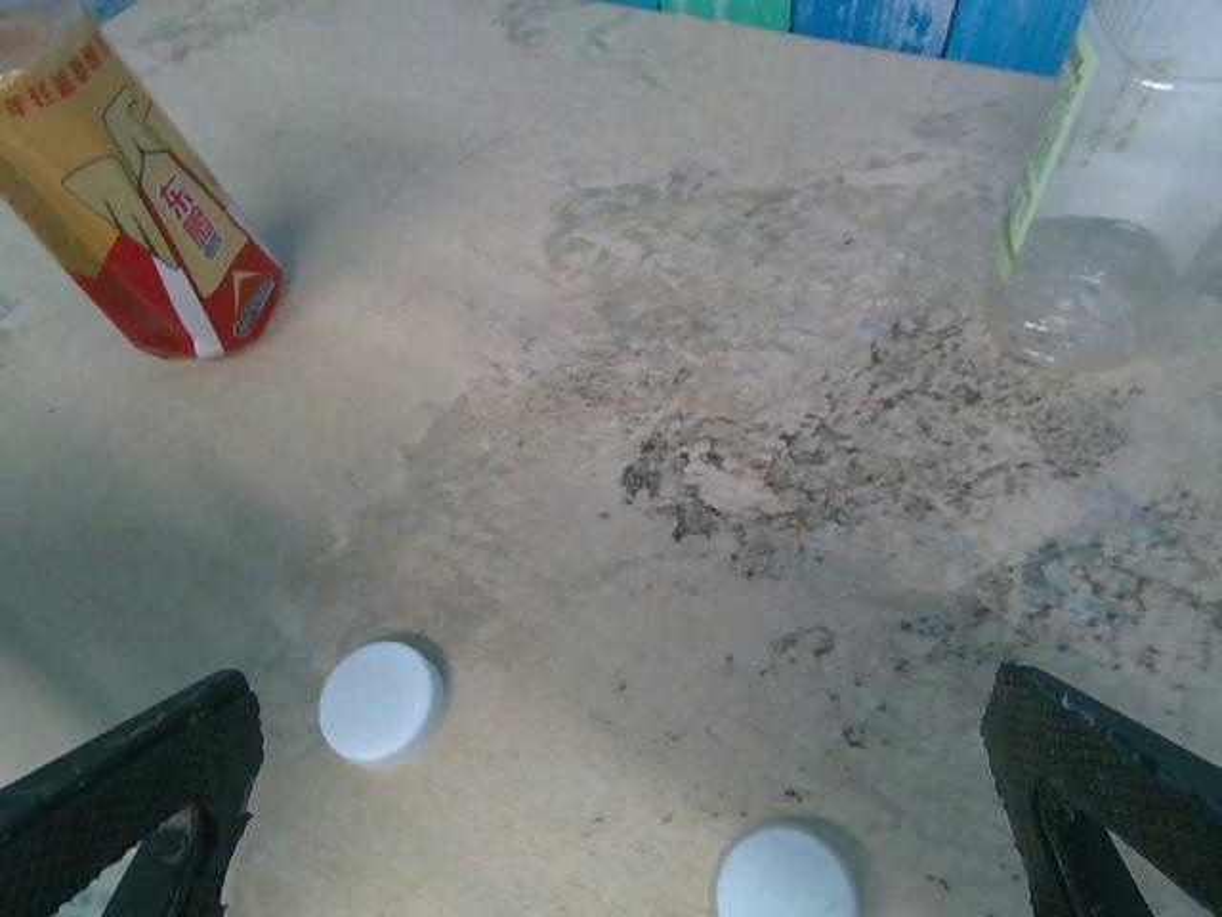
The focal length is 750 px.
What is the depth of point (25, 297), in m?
0.40
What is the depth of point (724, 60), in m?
0.45
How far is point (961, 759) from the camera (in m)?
0.22
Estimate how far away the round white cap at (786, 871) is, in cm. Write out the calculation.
Real span ≈ 3.5 cm
Edge pixels: (720, 871), (848, 871)
Apparent span = 848 - 720 = 128 px
Distance = focal length × real span / apparent span = 750 × 3.5 / 128 = 20.5 cm
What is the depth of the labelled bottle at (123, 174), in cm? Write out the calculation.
Real span ≈ 6.8 cm
Edge pixels: (39, 238), (178, 133)
Apparent span = √((178 - 39)² + (238 - 133)²) = 174 px
Distance = focal length × real span / apparent span = 750 × 6.8 / 174 = 29.3 cm
